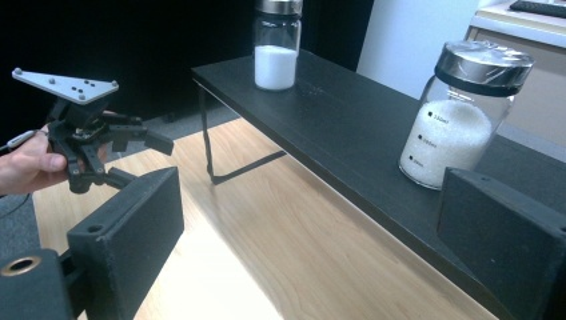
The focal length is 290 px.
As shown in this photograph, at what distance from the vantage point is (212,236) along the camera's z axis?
1.808ft

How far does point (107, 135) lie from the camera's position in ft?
1.485

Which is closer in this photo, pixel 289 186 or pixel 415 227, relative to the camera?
pixel 415 227

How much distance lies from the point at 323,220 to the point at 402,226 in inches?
14.31

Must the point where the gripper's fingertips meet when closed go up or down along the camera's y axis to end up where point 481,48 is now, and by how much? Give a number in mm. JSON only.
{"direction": "up", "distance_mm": 94}

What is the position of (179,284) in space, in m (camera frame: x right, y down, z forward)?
(-0.169, 0.205, 0.473)

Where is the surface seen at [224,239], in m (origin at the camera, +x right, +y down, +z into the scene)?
(-0.109, 0.150, 0.547)

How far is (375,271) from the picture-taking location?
1.682 feet

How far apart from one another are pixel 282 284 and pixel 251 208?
0.179 metres

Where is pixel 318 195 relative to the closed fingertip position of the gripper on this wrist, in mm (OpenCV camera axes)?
(72, 74, 542)

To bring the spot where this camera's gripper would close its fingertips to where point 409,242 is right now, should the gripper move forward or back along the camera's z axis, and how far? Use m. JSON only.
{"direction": "forward", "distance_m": 0.126}

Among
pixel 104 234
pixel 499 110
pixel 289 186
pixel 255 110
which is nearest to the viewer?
pixel 104 234

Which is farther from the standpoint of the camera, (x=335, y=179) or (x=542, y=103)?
(x=542, y=103)

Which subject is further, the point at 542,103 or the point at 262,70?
the point at 542,103

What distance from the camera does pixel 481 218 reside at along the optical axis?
0.082m

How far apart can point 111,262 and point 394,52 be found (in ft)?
6.791

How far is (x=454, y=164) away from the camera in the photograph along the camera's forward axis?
25.1 cm

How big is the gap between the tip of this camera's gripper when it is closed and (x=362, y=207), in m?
0.176

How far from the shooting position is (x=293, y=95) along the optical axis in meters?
0.425

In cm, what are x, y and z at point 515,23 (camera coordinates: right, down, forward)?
(108.2, -63.3, 133.7)

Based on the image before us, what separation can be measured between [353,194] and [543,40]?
1559 millimetres

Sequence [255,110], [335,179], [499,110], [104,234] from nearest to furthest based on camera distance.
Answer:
[104,234]
[499,110]
[335,179]
[255,110]

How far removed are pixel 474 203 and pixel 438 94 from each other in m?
0.178

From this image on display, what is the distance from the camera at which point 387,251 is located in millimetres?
547

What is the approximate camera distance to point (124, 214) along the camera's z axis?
2.67 inches

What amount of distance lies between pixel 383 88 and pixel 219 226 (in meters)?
0.390

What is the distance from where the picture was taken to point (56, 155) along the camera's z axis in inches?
15.74
